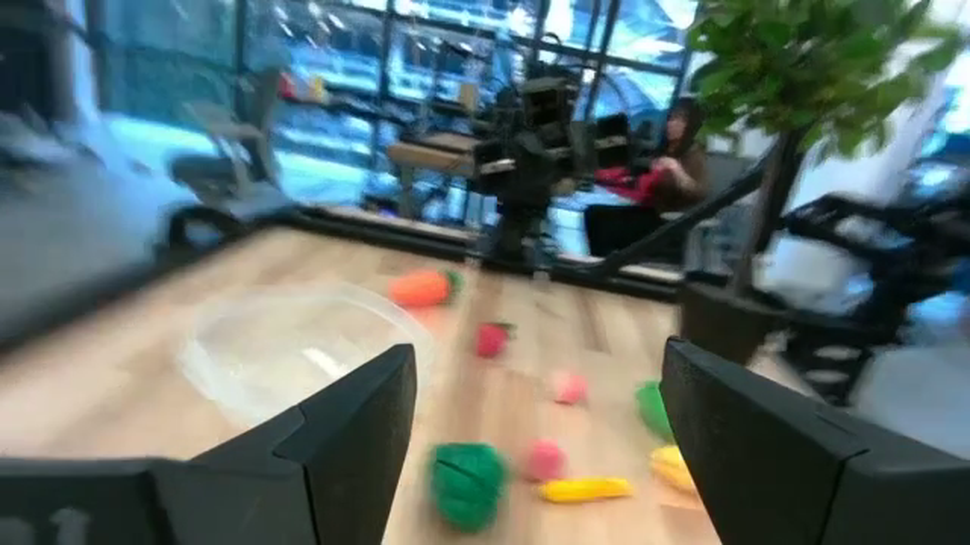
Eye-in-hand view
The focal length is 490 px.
What's the planar correction from the current tool axis to the dark green toy pepper at 466,462?
Options: left 2.5 centimetres, down 14.6 centimetres | right 2.5 centimetres, down 14.6 centimetres | right 2.5 centimetres, up 14.6 centimetres | left 2.5 centimetres, up 14.6 centimetres
left 2.5 centimetres, down 14.6 centimetres
fingertips—the small red strawberry at 493,332 distance?
Options: 263.1 centimetres | 39.2 centimetres | 139.5 centimetres | 73.9 centimetres
39.2 centimetres
Moving forward 6 centimetres along where it's aimed, does the hand stay short of the dark green toy pepper at 466,462?
Options: No | Yes
Yes
